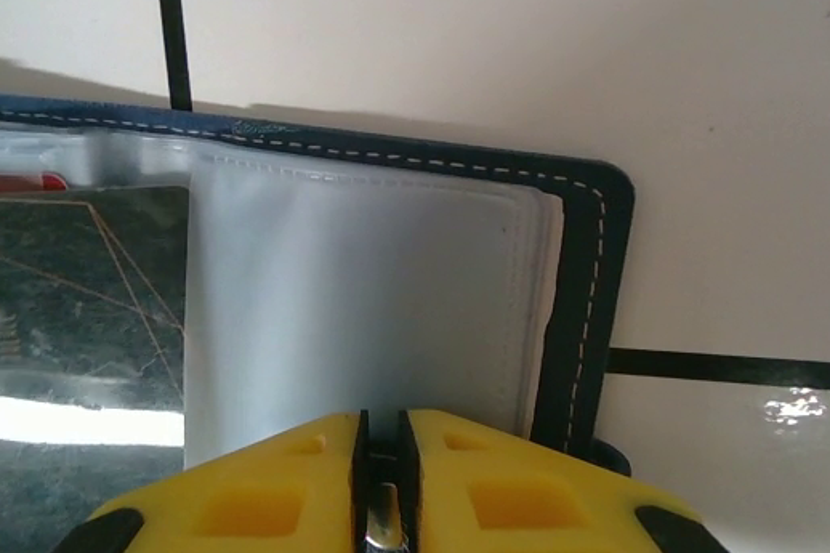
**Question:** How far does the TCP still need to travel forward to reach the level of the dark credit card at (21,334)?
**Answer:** about 1.3 centimetres

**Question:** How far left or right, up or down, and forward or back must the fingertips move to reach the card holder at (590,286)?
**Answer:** right by 2.7 centimetres, up by 2.5 centimetres and forward by 0.4 centimetres

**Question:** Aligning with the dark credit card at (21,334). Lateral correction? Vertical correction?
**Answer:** left by 5.8 centimetres and up by 1.0 centimetres

